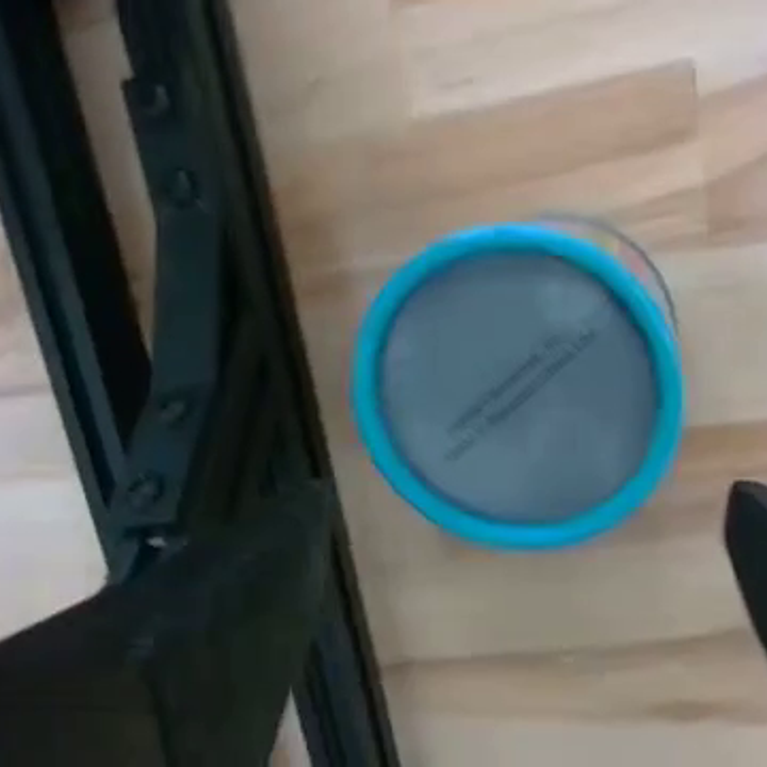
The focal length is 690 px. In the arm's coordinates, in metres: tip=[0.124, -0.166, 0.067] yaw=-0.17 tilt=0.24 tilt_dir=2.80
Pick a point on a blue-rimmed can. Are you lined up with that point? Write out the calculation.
Blue-rimmed can: pixel (518, 395)
Spot straight below the gripper: (552, 445)
Error right in the image ≈ -0.007 m
Error up in the image ≈ 0.010 m
Image right, in the arm's axes = (cos(yaw), sin(yaw)) = (cos(-0.17), sin(-0.17)) = (0.986, -0.169)
Image up, in the arm's axes = (-sin(yaw), cos(yaw)) = (0.169, 0.986)
Move = error right × image right + error up × image up = -0.007 × (0.986, -0.169) + 0.010 × (0.169, 0.986) = (-0.005, 0.011) m
Goal = tip + move = (0.124, -0.166) + (-0.005, 0.011) = (0.119, -0.155) m
Length of the move = √((-0.005)² + 0.011²) = 0.012 m
Lined up (within 0.02 m)? 0.012 < 0.02, so yes
